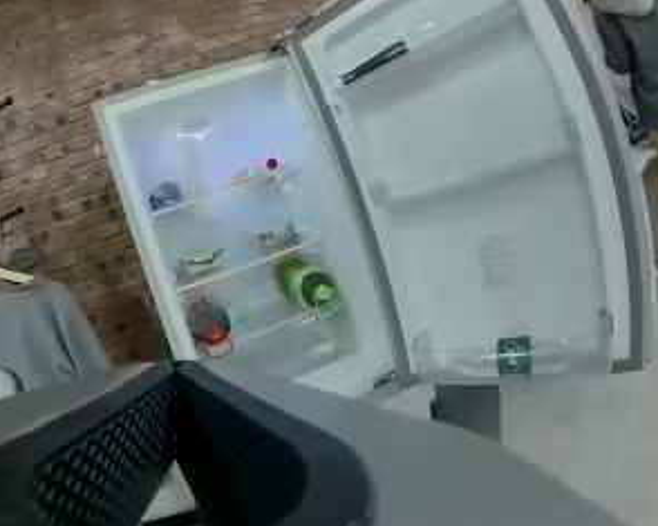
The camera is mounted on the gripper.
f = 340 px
Query: what depth is the point at (x=115, y=39) at
No need to be exact.
Result: roughly 93 centimetres
Query: Check the photo: how much farther is the point at (x=166, y=175) than the point at (x=399, y=135)? No need to be exact.
Result: roughly 21 centimetres
Query: Of the point at (x=365, y=408) and the point at (x=54, y=372), which one is farther from the camera?
Result: the point at (x=54, y=372)
